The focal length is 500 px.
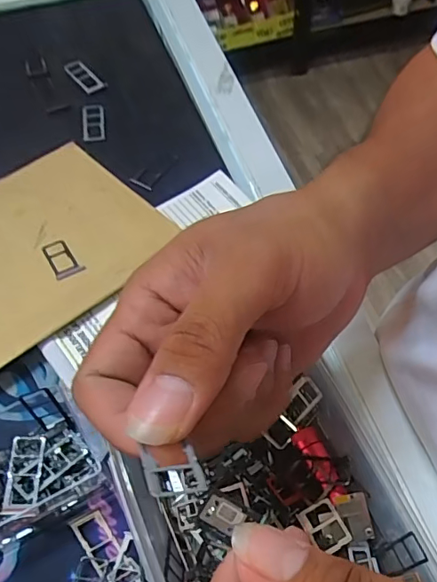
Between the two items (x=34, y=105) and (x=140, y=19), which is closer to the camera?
(x=34, y=105)

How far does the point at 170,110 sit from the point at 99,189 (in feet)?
0.339

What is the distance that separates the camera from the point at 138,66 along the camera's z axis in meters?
0.505

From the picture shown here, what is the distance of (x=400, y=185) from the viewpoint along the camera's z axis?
0.854ft

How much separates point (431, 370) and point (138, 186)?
25.7cm

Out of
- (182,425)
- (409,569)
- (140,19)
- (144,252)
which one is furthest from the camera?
(140,19)

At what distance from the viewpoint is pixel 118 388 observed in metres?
0.174

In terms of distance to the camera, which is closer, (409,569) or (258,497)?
(409,569)

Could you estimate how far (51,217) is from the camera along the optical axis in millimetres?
376

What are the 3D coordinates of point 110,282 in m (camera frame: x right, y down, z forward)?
(-0.066, -0.001, 0.333)

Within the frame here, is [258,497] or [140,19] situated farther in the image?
[140,19]

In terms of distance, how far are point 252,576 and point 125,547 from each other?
14.0 cm

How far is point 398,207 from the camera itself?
262 mm

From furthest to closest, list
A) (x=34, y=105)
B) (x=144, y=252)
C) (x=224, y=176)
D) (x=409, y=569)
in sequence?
(x=34, y=105), (x=224, y=176), (x=144, y=252), (x=409, y=569)

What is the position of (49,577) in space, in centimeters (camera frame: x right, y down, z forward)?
(-8.5, 14.3, 23.5)

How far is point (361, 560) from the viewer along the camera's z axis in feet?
0.726

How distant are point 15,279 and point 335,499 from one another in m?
0.242

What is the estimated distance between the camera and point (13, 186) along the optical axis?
408 mm

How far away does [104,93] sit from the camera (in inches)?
18.61

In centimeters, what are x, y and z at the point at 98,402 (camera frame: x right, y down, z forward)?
(-4.0, 3.8, 16.8)

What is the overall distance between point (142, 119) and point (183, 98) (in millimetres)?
42

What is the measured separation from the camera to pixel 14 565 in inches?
9.46

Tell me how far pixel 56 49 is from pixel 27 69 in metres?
0.032
